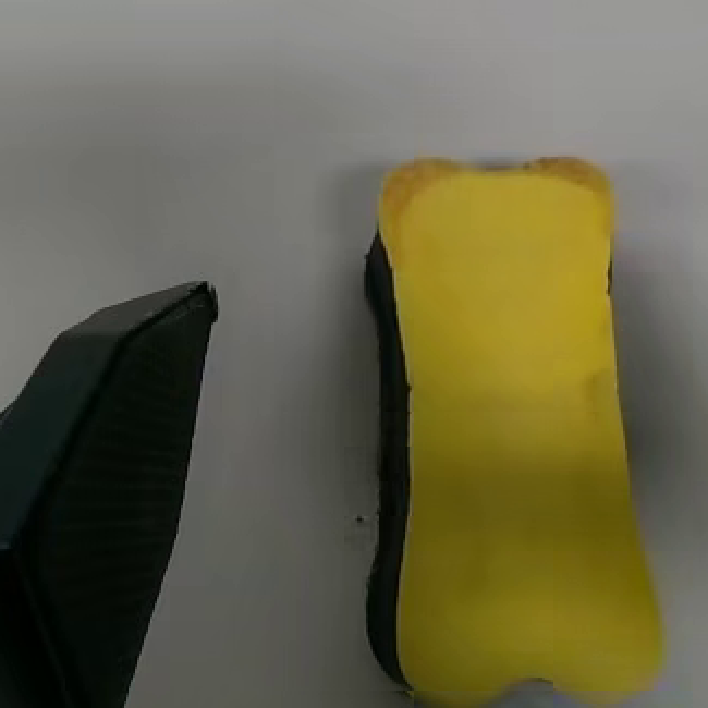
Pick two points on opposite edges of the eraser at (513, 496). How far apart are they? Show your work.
Real size ≈ 6.7 cm
Edges: (512, 166), (515, 684)
Apparent size = √((515 − 512)² + (684 − 166)²) = 518 px
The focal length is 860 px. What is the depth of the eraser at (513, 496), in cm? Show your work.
Depth = focal length × real size ÷ apparent size = 860 × 6.7 ÷ 518 = 11.1 cm
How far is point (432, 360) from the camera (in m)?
0.112
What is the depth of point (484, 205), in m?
0.121
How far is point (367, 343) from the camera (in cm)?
13.2
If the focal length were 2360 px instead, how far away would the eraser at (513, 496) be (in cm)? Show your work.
Depth = focal length × real size ÷ apparent size = 2360 × 6.7 ÷ 518 = 30.5 cm
